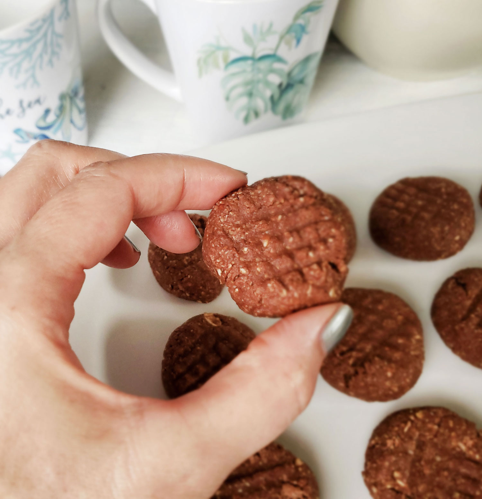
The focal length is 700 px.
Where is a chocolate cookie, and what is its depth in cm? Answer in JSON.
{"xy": [279, 246], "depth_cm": 21.7}
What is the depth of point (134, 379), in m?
0.234
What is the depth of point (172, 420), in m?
0.199
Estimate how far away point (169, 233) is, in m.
0.270
